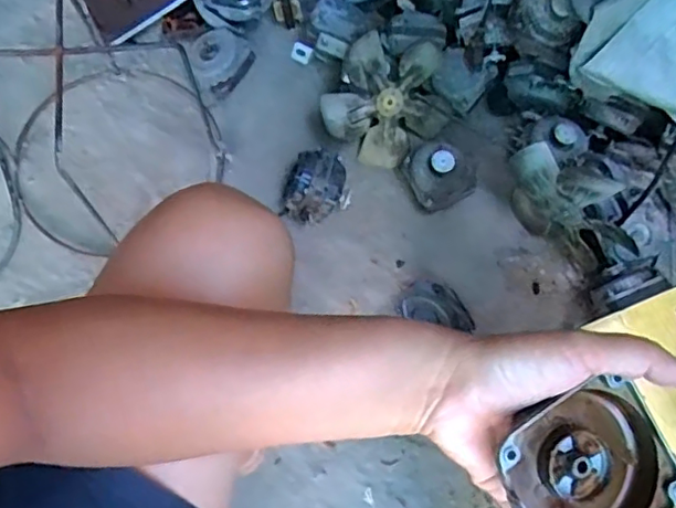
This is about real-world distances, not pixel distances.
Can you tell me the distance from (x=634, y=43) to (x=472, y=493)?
0.552 m

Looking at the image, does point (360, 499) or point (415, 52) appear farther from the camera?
point (415, 52)

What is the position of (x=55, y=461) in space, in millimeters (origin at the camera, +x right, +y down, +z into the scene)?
(-139, 102, 323)

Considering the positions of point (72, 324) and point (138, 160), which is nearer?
point (72, 324)

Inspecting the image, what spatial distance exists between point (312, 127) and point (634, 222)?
0.464m

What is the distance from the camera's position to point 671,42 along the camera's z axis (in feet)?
2.363

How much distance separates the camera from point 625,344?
31.1cm

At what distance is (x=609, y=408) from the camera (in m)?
0.341

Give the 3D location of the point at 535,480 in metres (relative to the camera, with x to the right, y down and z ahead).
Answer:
(0.100, 0.115, 0.332)

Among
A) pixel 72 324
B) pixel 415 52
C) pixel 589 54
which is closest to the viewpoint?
pixel 72 324

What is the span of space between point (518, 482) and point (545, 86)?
63.2cm

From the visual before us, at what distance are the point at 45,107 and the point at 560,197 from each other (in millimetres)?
708

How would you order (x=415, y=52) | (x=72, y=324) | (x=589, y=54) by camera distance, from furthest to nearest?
(x=415, y=52)
(x=589, y=54)
(x=72, y=324)

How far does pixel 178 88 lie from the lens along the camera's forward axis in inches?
37.70

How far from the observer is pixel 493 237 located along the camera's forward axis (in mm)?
890

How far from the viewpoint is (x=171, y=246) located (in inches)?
14.60

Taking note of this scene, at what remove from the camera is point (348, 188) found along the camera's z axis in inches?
35.04

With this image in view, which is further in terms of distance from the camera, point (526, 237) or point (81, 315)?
point (526, 237)

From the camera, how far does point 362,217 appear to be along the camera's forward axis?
0.901m

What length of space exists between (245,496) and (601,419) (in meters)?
0.545

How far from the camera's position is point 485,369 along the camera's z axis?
0.313 meters

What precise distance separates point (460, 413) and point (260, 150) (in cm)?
71.1

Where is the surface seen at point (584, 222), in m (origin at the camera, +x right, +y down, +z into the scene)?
(0.302, -0.038, 0.801)
